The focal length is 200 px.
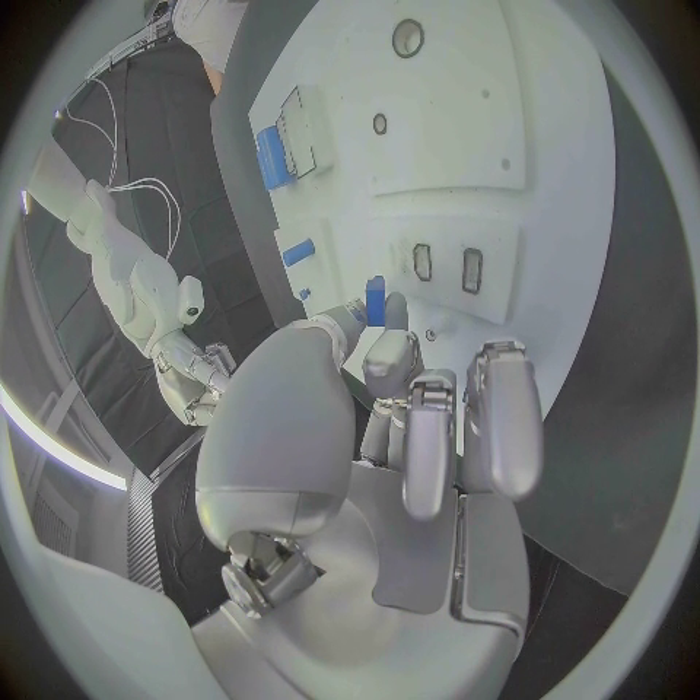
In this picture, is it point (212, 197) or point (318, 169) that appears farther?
point (212, 197)

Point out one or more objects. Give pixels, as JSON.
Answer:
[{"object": "small blue peg", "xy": [374, 299]}]

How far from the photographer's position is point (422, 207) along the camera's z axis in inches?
4.55

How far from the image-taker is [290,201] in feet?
0.764

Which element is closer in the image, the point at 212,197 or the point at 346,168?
the point at 346,168

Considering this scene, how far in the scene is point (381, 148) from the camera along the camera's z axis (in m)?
0.107

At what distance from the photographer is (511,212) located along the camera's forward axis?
2.97 inches

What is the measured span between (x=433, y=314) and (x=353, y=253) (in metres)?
0.096

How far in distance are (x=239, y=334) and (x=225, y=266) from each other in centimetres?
37.1

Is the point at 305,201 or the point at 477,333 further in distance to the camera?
the point at 305,201

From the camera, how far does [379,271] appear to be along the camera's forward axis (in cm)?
17.5

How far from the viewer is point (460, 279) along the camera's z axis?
115 mm

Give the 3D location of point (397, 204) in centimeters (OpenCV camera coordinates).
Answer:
(3.3, -8.8, 12.9)

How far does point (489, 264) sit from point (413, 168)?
2.63 inches

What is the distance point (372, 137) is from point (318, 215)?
0.110 metres

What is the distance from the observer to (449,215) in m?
0.102

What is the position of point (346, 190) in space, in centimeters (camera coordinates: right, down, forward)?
(-0.6, -11.9, 15.7)

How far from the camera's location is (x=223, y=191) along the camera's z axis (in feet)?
2.416
